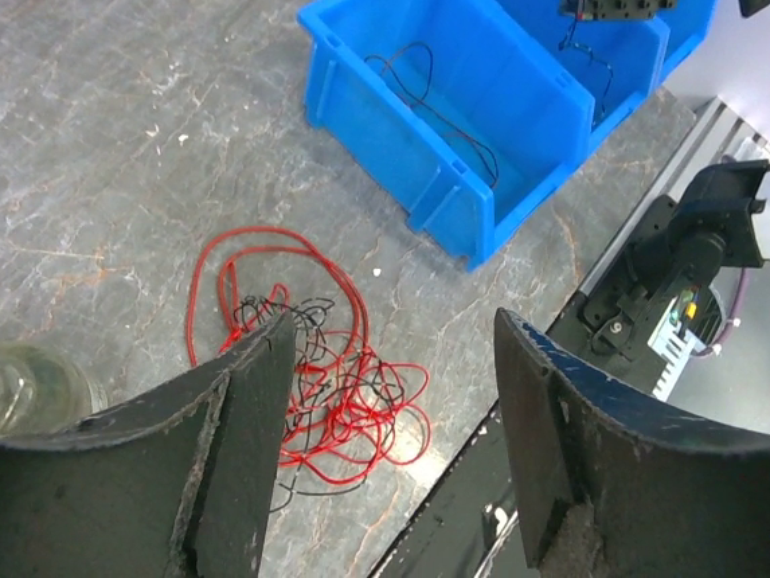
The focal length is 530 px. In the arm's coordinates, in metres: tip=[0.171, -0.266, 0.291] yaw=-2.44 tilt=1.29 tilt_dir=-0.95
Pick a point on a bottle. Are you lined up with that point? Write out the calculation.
Bottle: at (20, 389)
Going straight down, the gripper lands at: (295, 427)
Offset right in the picture ≈ -0.142 m
Offset up in the picture ≈ 0.001 m
Picture right, in the arm's axes = (cos(yaw), sin(yaw)) = (cos(-2.44), sin(-2.44)) = (-0.764, -0.645)
Picture up, in the arm's axes = (-sin(yaw), cos(yaw)) = (0.645, -0.764)
Move = offset right × picture right + offset up × picture up = -0.142 × (-0.764, -0.645) + 0.001 × (0.645, -0.764) = (0.109, 0.091) m
New position = tip + move = (0.171, -0.266) + (0.109, 0.091) = (0.280, -0.175) m
Distance to move = √(0.109² + 0.091²) = 0.142 m
Lined up (within 0.02 m)? 0.142 ≥ 0.02, so no
